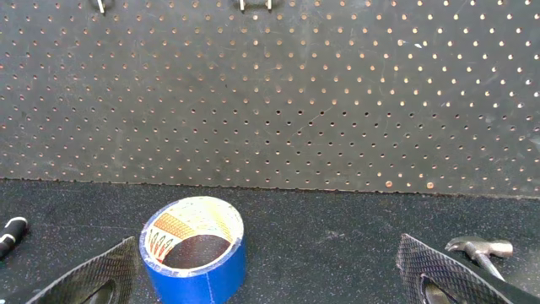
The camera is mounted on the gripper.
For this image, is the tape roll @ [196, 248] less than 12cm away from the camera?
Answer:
No
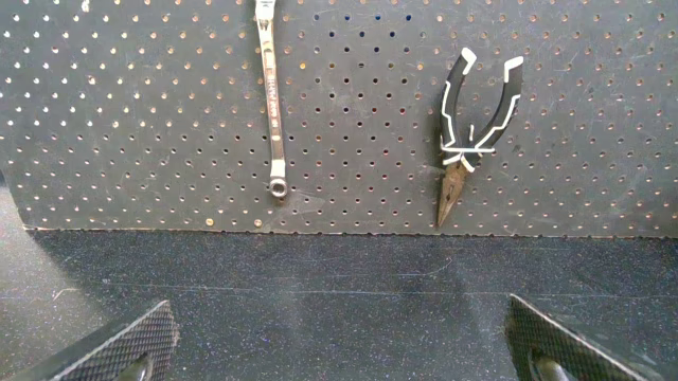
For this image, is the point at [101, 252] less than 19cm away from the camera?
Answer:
No
